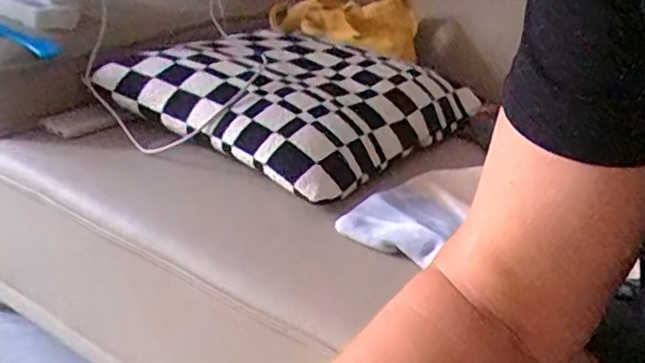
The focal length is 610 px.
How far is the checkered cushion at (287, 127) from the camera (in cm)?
86.9
